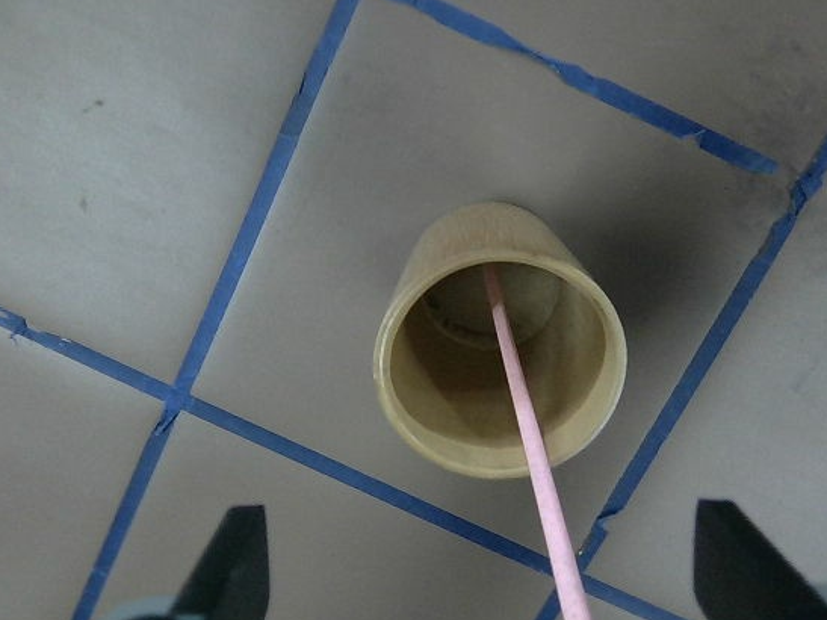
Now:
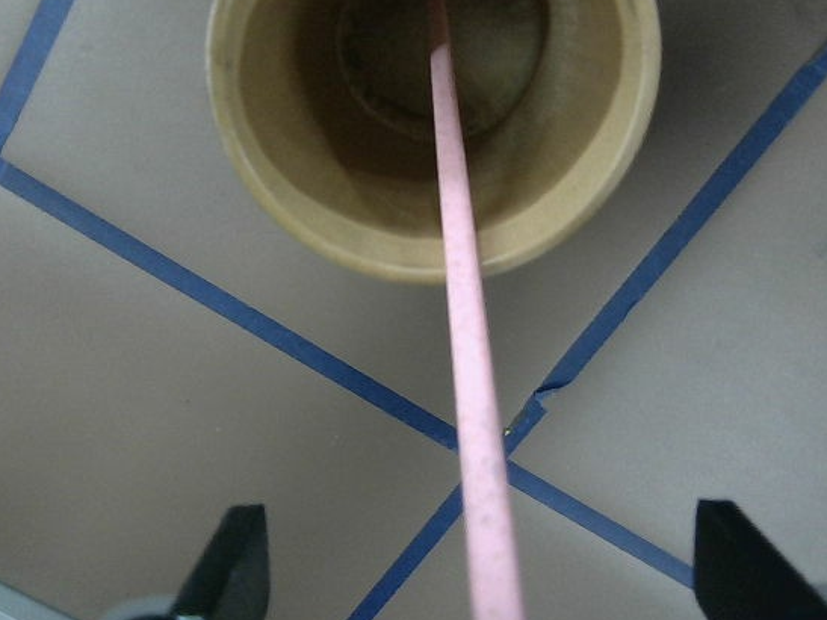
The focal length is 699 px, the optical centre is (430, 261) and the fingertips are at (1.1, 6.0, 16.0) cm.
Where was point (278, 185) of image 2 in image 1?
[417, 430]
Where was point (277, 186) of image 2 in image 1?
[416, 431]
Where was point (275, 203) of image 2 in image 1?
[417, 441]
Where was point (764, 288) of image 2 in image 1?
[758, 419]
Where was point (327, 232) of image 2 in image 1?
[446, 452]
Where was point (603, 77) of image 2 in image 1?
[599, 338]
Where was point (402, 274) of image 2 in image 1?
[498, 474]
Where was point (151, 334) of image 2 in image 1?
[302, 507]
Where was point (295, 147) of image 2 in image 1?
[417, 394]
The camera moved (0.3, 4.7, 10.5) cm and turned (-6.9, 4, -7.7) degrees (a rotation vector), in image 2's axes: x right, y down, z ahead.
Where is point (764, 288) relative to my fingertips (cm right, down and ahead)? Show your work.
Same point in image 1: (758, 419)
Lens distortion: small
Without the rotation = (758, 419) rotated by (6.9, -4, 7.7) degrees = (677, 366)
Disparity in x = 677 - 764 = -87 px
Pixels from centre = 677 - 430 = 247 px
Depth = (focal length × move right - pixels from centre × move ahead) / disparity = (699 × 0.3 - 247 × 10.5) / (-87) = (209.7 - 2593.5) / (-87) = -2383.8 / (-87) = 27.4 cm
Right of the camera = (x - centre x) × depth / focal length = (764 - 430) × 27.4 / 699 = 13.1 cm
Down from the camera = (y - centre y) × depth / focal length = (288 - 261) × 27.4 / 699 = 1.1 cm
Offset = (right, down, depth) - fingertips = (13.1, 1.1, 27.4) - (1.1, 6.0, 16.0) = (12.0, -4.9, 11.4) cm
Between the fingers? no
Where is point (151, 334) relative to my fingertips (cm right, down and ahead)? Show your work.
Same point in image 1: (302, 507)
Lens distortion: small
Without the rotation = (302, 507) rotated by (6.9, -4, 7.7) degrees = (230, 397)
Disparity in x = 230 - 151 = 79 px
Pixels from centre = 230 - 430 = -200 px
Depth = (focal length × move right - pixels from centre × move ahead) / disparity = (699 × 0.3 - (-200) × 10.5) / 79 = (209.7 - (-2100)) / 79 = 2309.7 / 79 = 29.2 cm
Right of the camera = (x - centre x) × depth / focal length = (151 - 430) × 29.2 / 699 = -11.7 cm
Down from the camera = (y - centre y) × depth / focal length = (334 - 261) × 29.2 / 699 = 3.0 cm
Offset = (right, down, depth) - fingertips = (-11.7, 3.0, 29.2) - (1.1, 6.0, 16.0) = (-12.8, -3.0, 13.2) cm
Between the fingers? no
